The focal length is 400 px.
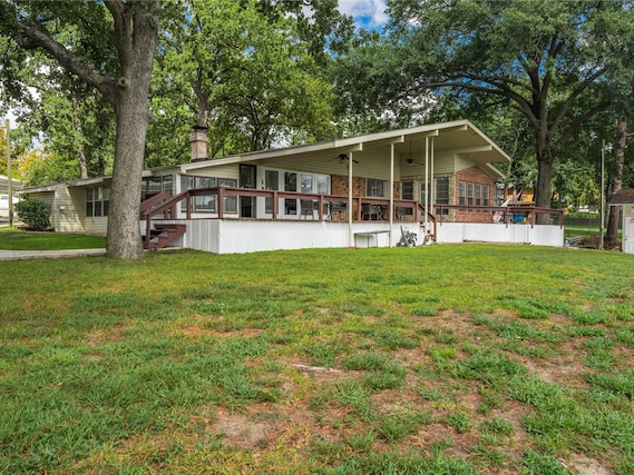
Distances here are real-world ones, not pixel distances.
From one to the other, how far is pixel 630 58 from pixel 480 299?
610 inches

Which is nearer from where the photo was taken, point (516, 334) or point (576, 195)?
point (516, 334)

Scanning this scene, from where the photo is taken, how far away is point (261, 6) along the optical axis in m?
10.2

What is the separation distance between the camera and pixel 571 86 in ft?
68.1

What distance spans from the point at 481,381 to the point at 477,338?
32.7 inches

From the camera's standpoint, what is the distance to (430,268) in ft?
24.0

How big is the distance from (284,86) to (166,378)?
20228 mm

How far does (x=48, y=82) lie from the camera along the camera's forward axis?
21.5m

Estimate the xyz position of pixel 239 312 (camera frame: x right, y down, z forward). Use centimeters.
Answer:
(-82, 78, 414)

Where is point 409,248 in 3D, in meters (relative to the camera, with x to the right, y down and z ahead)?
(2.87, 0.35, 12.51)

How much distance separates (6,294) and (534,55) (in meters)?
19.2

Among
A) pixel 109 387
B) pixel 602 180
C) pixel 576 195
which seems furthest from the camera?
pixel 576 195

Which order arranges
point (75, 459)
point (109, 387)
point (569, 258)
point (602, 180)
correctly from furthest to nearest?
1. point (602, 180)
2. point (569, 258)
3. point (109, 387)
4. point (75, 459)

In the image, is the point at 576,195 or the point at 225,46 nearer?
the point at 225,46

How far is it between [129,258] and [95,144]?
58.0ft

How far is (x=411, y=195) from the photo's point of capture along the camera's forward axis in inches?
785

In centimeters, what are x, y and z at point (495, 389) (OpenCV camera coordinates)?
(109, 94, 248)

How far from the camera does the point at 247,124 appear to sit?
24850 millimetres

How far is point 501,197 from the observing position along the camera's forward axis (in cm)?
3271

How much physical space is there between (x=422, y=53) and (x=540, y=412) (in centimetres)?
1767

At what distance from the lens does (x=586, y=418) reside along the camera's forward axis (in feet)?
7.04

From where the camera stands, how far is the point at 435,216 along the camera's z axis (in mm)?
16496

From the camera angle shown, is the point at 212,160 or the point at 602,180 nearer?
the point at 212,160
